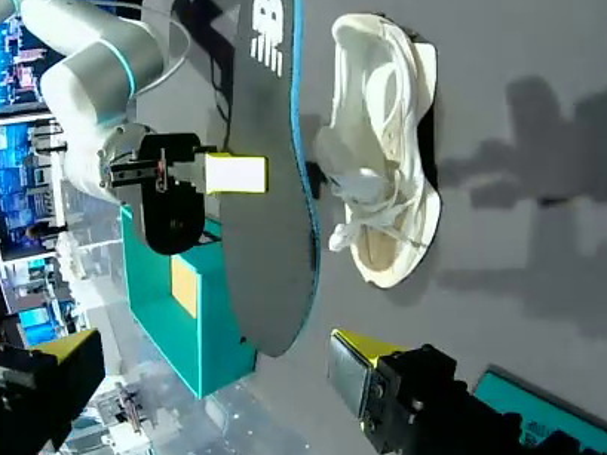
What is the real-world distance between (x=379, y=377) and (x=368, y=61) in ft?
1.02

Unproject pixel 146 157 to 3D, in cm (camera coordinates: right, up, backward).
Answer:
(-12.1, 5.5, -21.8)

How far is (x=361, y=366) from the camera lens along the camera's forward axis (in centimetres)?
8.6

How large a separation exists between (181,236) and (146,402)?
16.987 ft

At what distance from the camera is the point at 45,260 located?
4.66m

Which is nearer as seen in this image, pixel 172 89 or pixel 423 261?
pixel 423 261

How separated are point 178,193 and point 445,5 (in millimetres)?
359

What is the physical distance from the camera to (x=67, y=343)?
0.235 feet

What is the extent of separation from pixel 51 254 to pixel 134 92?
21.273 feet

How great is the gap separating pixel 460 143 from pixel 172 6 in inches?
28.46

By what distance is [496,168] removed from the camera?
0.931ft

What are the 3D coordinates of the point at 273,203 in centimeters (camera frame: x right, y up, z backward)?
(-1.8, 1.4, -19.0)

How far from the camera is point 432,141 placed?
1.070 feet

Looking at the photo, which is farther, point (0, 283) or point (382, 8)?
point (0, 283)

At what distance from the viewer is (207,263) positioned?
1.519 feet

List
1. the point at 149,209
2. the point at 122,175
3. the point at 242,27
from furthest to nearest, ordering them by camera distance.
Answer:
the point at 149,209 → the point at 122,175 → the point at 242,27

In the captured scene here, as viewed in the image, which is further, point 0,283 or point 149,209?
point 0,283

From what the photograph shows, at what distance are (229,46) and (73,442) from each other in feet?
19.02

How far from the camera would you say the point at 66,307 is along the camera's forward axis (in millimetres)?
4494

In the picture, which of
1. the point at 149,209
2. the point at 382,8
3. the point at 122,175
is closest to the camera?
the point at 122,175

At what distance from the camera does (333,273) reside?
45.6cm

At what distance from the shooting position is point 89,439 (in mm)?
3355

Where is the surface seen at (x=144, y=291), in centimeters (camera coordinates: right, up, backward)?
(-41.7, -17.5, -75.0)
